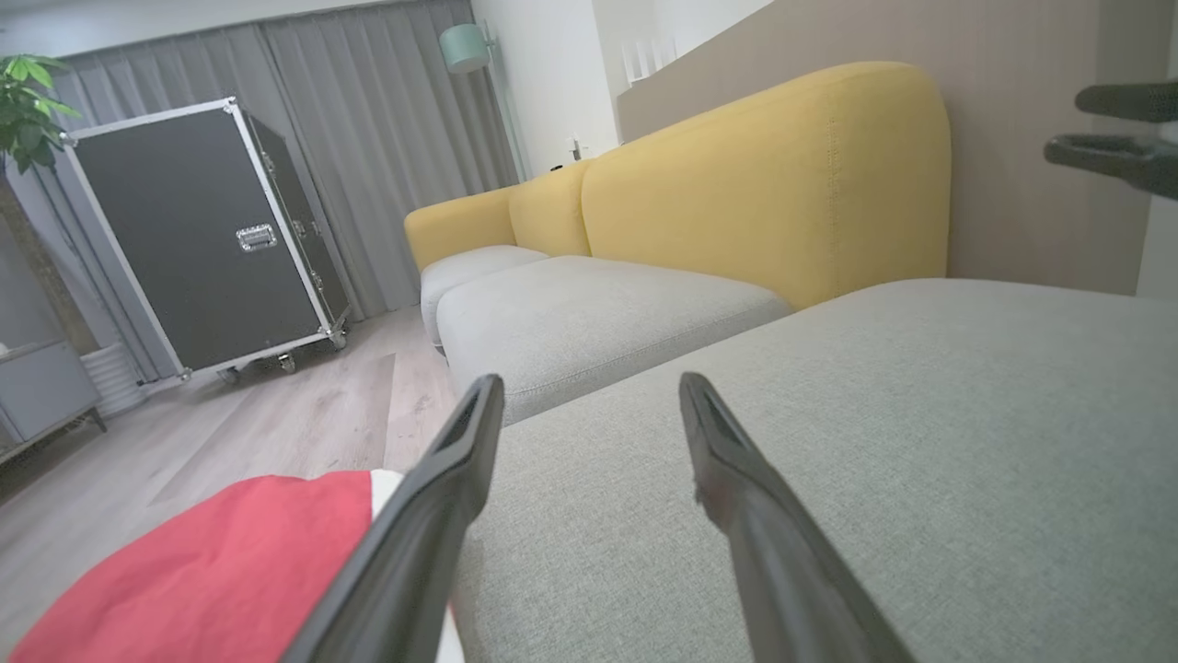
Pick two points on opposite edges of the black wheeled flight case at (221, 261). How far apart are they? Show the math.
Real size ≈ 117.4 cm
Opposite edges: (162, 112), (261, 360)
Apparent size = √((261 − 162)² + (360 − 112)²) = 267 px
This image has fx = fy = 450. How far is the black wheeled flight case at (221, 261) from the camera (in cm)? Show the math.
Distance = focal length × real size ÷ apparent size = 450 × 117.4 ÷ 267 = 197.9 cm
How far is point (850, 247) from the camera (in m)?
0.739
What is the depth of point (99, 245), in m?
2.650
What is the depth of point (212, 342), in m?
2.141
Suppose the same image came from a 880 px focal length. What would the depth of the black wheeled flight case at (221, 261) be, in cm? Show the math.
Distance = focal length × real size ÷ apparent size = 880 × 117.4 ÷ 267 = 386.9 cm
